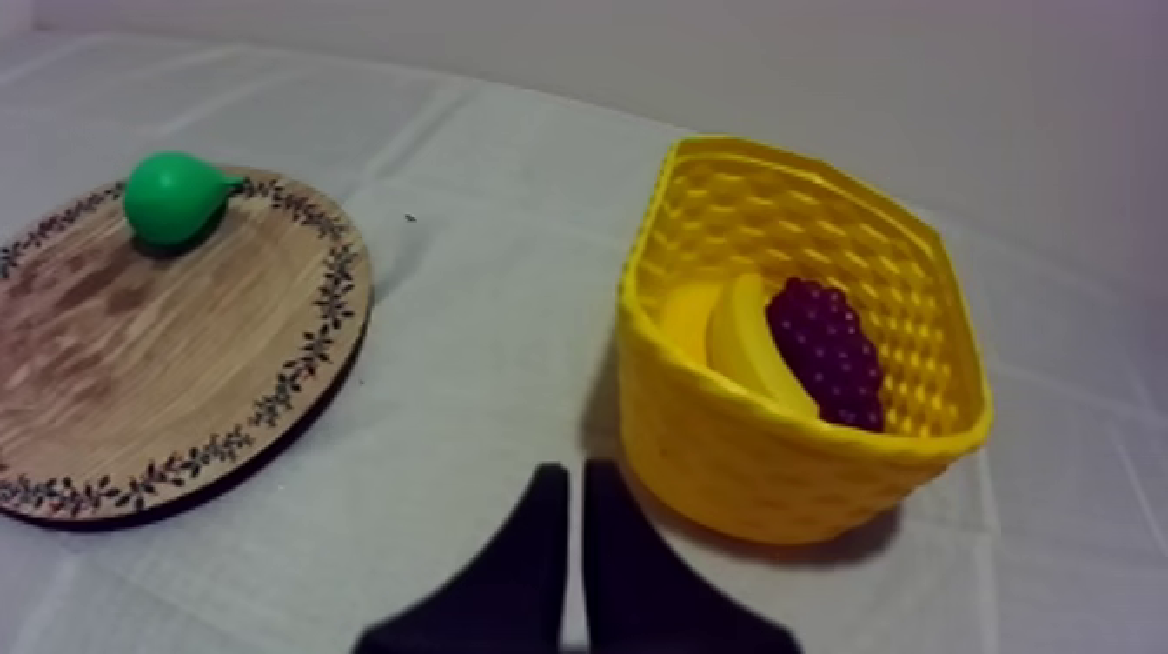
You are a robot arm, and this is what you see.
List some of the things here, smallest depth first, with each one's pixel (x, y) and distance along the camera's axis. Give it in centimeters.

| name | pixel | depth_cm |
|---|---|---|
| yellow basket | [730, 460] | 26.4 |
| round wooden board | [131, 381] | 30.3 |
| green balloon | [169, 197] | 34.8 |
| yellow banana | [741, 347] | 37.0 |
| purple grape bunch | [814, 327] | 38.0 |

